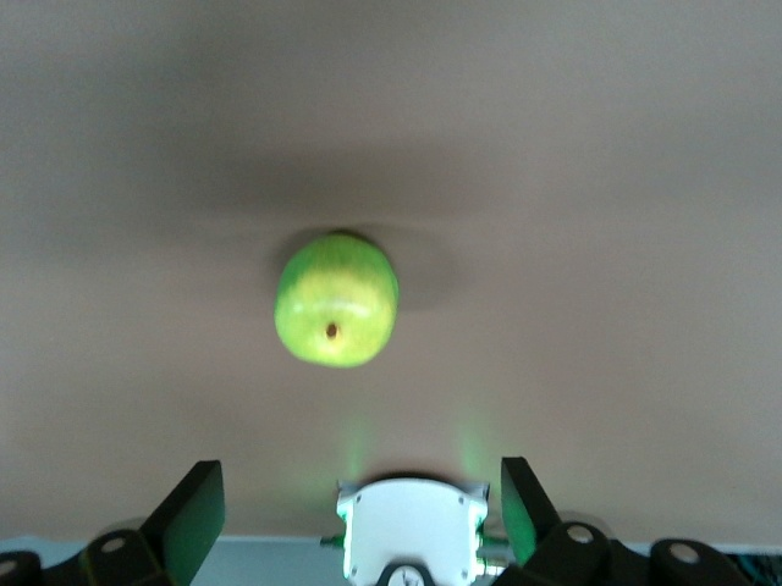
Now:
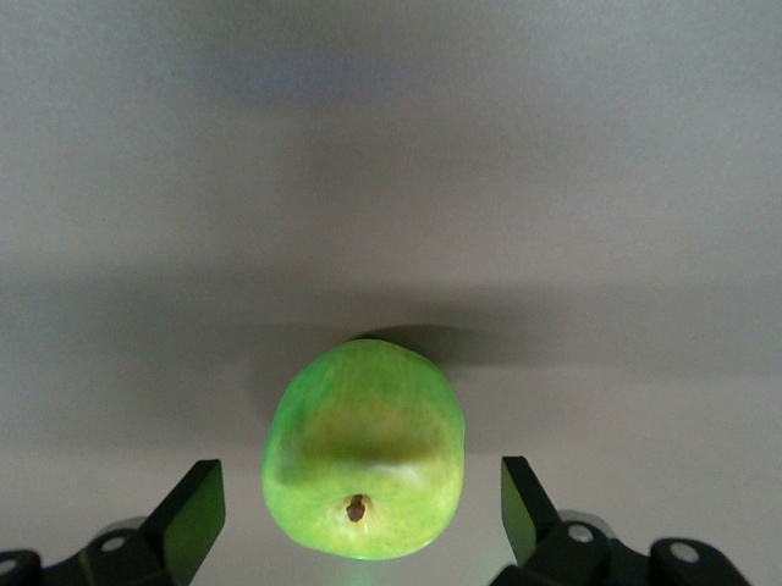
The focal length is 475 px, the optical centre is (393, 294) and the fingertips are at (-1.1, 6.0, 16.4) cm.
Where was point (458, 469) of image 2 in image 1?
[389, 305]
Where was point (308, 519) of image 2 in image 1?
[304, 339]
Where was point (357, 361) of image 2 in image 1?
[325, 246]
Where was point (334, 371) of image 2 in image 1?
[311, 253]
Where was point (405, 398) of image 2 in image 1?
[354, 265]
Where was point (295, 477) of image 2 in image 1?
[293, 315]
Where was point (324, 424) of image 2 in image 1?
[307, 283]
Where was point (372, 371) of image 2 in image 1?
[334, 251]
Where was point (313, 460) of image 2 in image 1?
[303, 303]
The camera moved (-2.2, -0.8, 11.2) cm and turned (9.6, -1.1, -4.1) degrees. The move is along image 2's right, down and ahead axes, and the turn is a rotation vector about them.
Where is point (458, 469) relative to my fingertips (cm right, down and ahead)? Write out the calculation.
Match in image 1: (389, 305)
Lens distortion: small
With the camera's turn undone = (389, 305) rotated by (-9.6, 1.1, 4.1) degrees = (394, 386)
Disparity in y = 386 - 469 = -83 px
Pixels from centre = 386 - 294 = 92 px
Depth = (focal length * move down - pixels from centre * move ahead) / disparity = (475 * (-0.8) - 92 * 11.2) / (-83) = (-380 - 1030.4) / (-83) = -1410.4 / (-83) = 17.0 cm
Right of the camera = (x - centre x) * depth / focal length = (458 - 393) * 17.0 / 475 = 2.3 cm
Down from the camera = (y - centre y) * depth / focal length = (469 - 294) * 17.0 / 475 = 6.3 cm
From the fingertips = (right, down, depth) - fingertips = (2.3, 6.3, 17.0) - (-1.1, 6.0, 16.4) = (3.4, 0.3, 0.6) cm
Would closing now pinch that exact spot? maybe
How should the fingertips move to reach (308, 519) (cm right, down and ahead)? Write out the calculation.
Match in image 1: (304, 339)
Lens distortion: small
With the camera's turn undone = (304, 339) rotated by (-9.6, 1.1, 4.1) degrees = (305, 415)
Disparity in y = 415 - 519 = -104 px
Pixels from centre = 415 - 294 = 121 px
Depth = (focal length * move down - pixels from centre * move ahead) / disparity = (475 * (-0.8) - 121 * 11.2) / (-104) = (-380 - 1355.2) / (-104) = -1735.2 / (-104) = 16.7 cm
Right of the camera = (x - centre x) * depth / focal length = (308 - 393) * 16.7 / 475 = -3.0 cm
Down from the camera = (y - centre y) * depth / focal length = (519 - 294) * 16.7 / 475 = 7.9 cm
From the fingertips = (right, down, depth) - fingertips = (-3.0, 7.9, 16.7) - (-1.1, 6.0, 16.4) = (-1.9, 1.9, 0.3) cm
Would closing now pinch that exact spot? no
